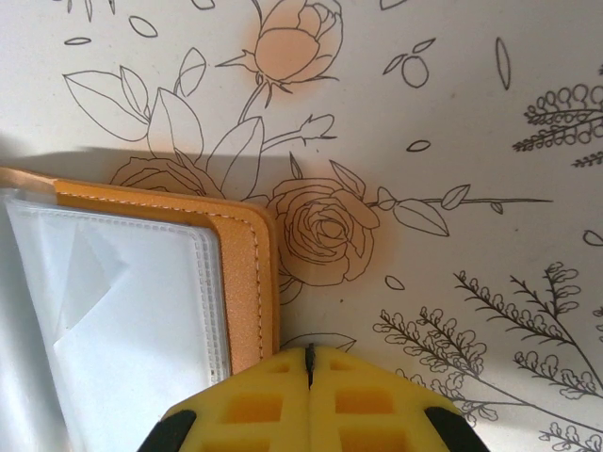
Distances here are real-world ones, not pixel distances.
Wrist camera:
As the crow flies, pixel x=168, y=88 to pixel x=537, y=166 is 78mm.
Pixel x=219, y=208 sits 75mm from the camera.
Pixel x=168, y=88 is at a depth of 83mm.
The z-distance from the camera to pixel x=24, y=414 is 119mm.
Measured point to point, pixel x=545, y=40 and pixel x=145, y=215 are 83mm apart.
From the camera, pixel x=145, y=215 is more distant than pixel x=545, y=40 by 22mm.
